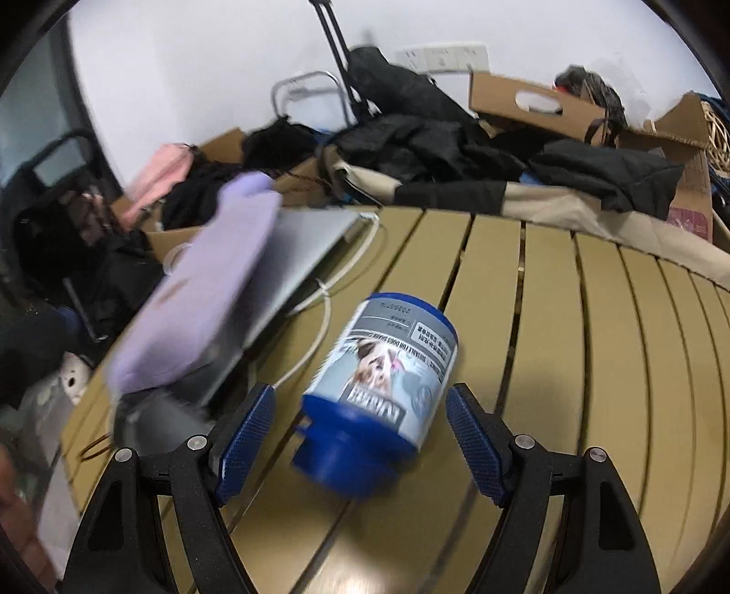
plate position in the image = Not in frame.
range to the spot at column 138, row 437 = 12 centimeters.
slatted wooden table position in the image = column 570, row 366
